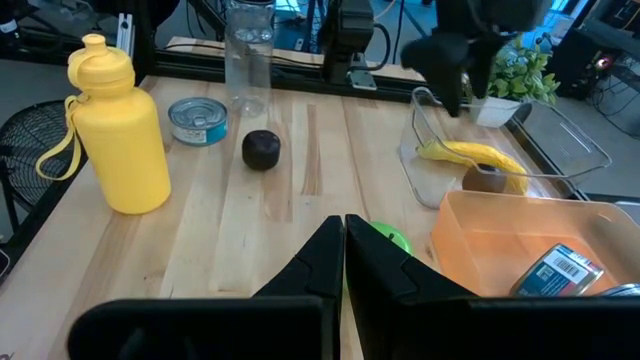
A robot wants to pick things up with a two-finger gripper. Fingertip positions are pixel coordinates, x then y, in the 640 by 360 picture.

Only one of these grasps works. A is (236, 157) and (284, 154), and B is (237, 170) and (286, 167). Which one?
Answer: A

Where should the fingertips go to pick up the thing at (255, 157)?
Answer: [[234, 154], [286, 157]]

